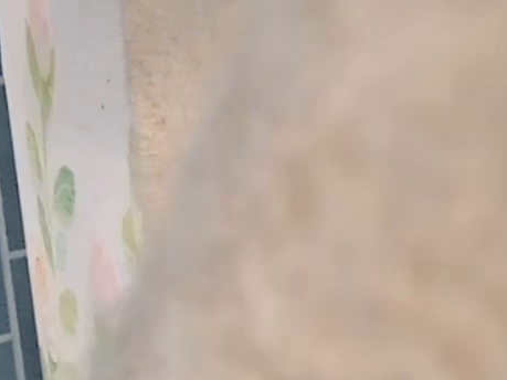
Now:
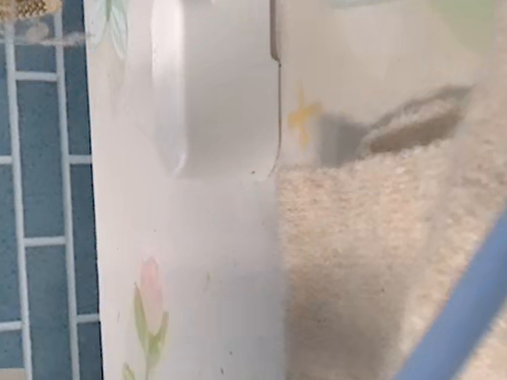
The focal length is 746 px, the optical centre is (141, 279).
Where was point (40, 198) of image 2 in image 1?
out of view
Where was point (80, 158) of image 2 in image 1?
out of view
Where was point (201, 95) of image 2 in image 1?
out of view
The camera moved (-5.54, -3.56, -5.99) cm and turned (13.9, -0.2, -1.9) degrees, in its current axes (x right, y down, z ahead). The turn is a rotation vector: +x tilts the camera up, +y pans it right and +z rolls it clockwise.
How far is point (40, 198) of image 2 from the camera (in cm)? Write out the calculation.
Match in image 1: out of view, so can't triangulate
Depth by eye ~ 61.5 cm
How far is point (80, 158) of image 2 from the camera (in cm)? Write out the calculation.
Match in image 1: out of view, so can't triangulate
Depth by eye ~ 62.4 cm
